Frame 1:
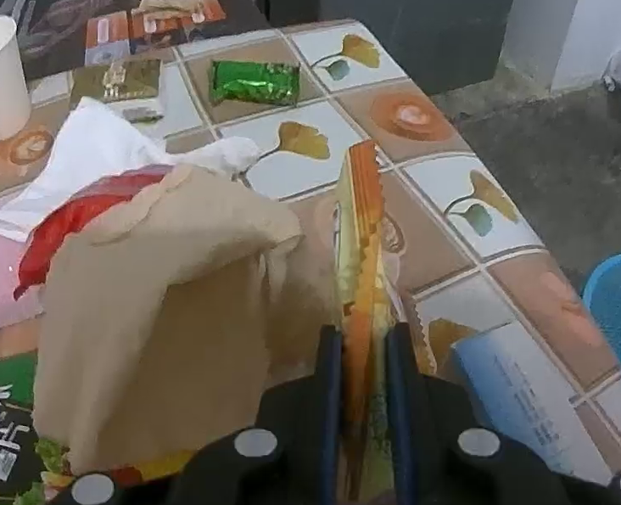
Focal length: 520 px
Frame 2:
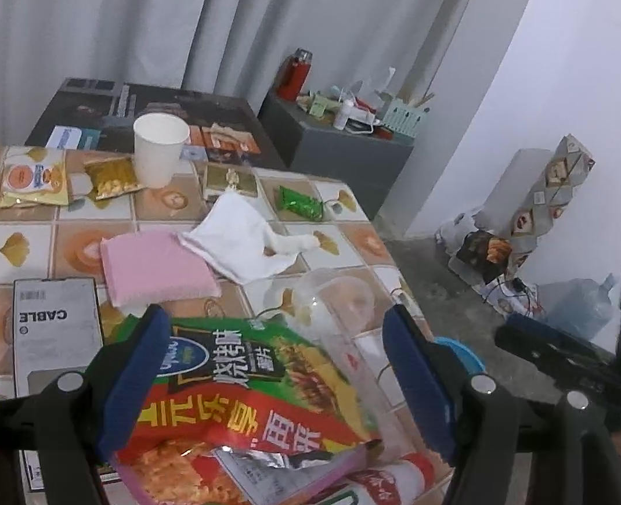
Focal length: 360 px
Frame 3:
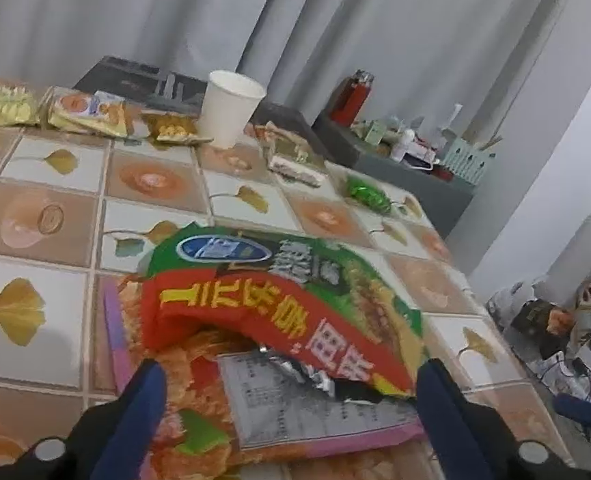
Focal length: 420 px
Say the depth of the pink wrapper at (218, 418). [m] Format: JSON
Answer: {"estimate_m": 0.186}
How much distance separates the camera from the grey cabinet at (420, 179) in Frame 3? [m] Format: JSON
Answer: {"estimate_m": 1.263}
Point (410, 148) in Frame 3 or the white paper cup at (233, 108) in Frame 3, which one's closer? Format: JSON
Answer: {"estimate": "white paper cup at (233, 108) in Frame 3"}
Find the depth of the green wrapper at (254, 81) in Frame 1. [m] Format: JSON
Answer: {"estimate_m": 0.390}
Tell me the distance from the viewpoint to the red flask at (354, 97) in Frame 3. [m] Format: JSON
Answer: {"estimate_m": 1.296}
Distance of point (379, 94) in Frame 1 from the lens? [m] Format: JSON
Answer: {"estimate_m": 0.408}
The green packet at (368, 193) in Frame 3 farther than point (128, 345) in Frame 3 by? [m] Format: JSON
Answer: {"estimate_m": 0.356}
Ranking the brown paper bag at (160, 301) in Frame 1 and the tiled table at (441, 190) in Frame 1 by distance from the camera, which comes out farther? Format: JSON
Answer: {"estimate": "tiled table"}
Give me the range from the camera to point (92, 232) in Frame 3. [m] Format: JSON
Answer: {"estimate_m": 0.288}
